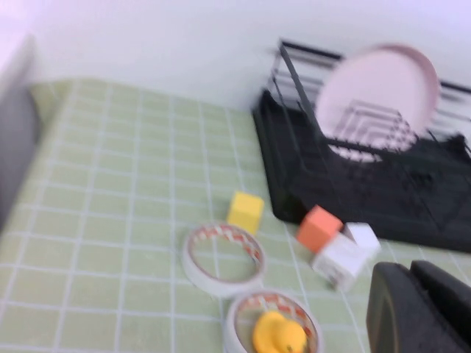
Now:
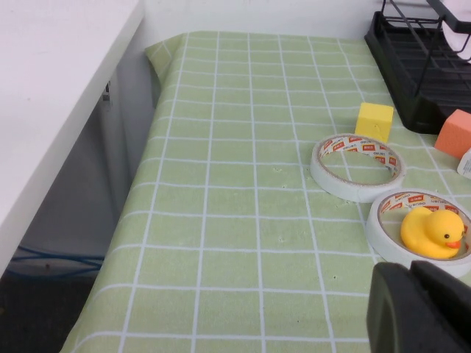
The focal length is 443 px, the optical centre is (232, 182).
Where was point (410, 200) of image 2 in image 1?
[266, 299]
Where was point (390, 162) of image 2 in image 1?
[255, 255]
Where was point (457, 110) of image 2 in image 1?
[316, 206]
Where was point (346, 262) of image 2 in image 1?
out of view
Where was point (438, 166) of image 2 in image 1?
[296, 261]
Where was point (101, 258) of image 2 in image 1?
out of view
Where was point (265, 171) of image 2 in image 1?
[136, 257]
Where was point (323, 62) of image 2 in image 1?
[210, 133]
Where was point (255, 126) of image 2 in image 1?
[133, 201]
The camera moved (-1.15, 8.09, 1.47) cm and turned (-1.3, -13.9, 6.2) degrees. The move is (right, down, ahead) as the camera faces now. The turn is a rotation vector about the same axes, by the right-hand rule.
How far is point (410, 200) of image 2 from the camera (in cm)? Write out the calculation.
Match in image 1: (266, 299)
Lens distortion: small
Corrected for the turn = (266, 299) rotated by (1.3, 13.9, -6.2) degrees = (391, 284)
Disparity in y = 284 − 200 = 84 px
Pixels from centre = 284 − 182 = 102 px
Depth = (focal length × move down − pixels from centre × move ahead) / disparity = (443 × 8.09 − 102 × 1.47) / 84 = (3583.87 − 149.94) / 84 = 3433.93 / 84 = 40.9 cm
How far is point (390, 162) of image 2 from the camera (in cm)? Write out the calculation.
Match in image 1: (255, 255)
Lens distortion: small
Corrected for the turn = (255, 255) rotated by (1.3, 13.9, -6.2) degrees = (374, 239)
Disparity in y = 239 − 162 = 77 px
Pixels from centre = 239 − 182 = 57 px
Depth = (focal length × move down − pixels from centre × move ahead) / disparity = (443 × 8.09 − 57 × 1.47) / 77 = (3583.87 − 83.79) / 77 = 3500.08 / 77 = 45.5 cm
